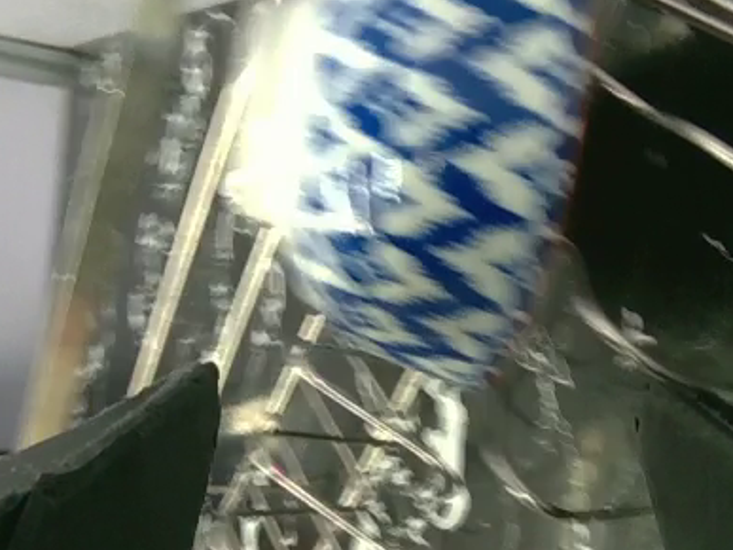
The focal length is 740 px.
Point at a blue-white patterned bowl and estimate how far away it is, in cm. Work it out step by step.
Location: (446, 42)
Endpoints: (306, 112), (578, 147)
Size in the image = √((578 - 306)² + (147 - 112)²) = 274 px
Physical size ≈ 4.9 cm
Distance from the camera = focal length × physical size / size in the image = 740 × 4.9 / 274 = 13.2 cm
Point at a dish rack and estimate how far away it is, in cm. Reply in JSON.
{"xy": [311, 541], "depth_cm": 33.2}
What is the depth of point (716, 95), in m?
0.20
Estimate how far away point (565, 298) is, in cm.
23.1
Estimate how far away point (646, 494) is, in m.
0.21
